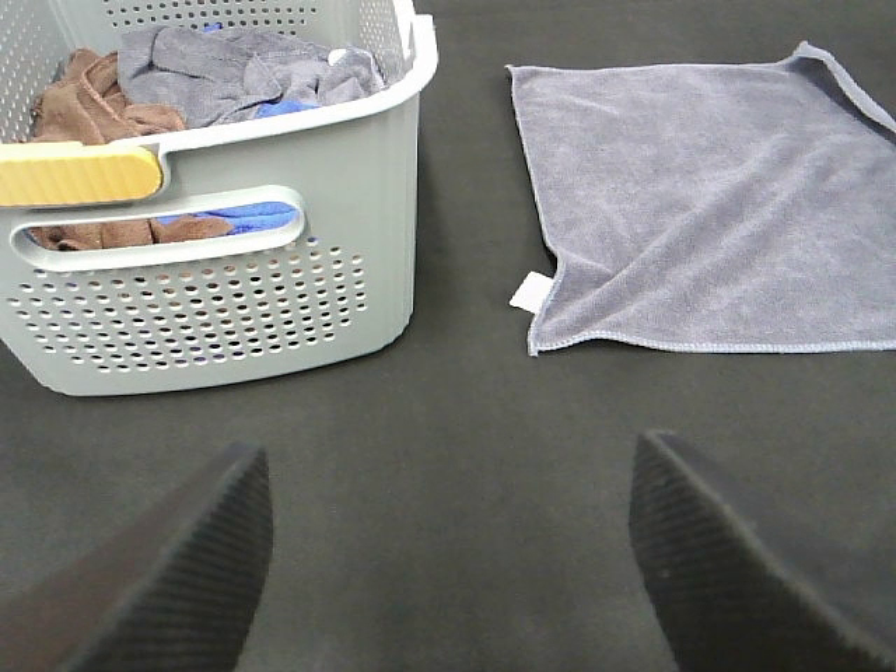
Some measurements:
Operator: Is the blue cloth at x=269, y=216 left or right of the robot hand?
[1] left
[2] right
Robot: [1] left
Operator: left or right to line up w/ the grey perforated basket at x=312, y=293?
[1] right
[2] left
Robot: [2] left
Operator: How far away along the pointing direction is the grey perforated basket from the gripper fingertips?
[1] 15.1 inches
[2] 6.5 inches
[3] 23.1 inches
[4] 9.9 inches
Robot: [4] 9.9 inches
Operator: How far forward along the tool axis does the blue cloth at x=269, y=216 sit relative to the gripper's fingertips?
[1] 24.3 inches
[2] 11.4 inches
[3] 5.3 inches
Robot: [2] 11.4 inches
